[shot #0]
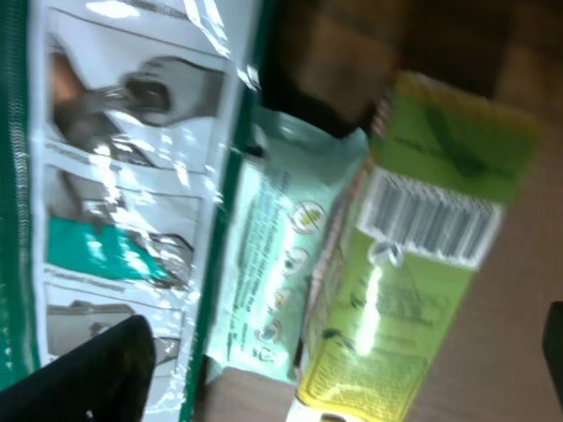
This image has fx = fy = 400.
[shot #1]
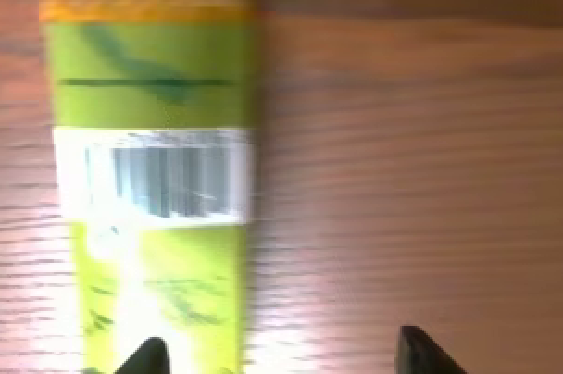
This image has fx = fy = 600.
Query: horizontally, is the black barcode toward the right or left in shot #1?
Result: Left.
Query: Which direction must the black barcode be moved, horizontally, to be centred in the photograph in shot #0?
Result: Left.
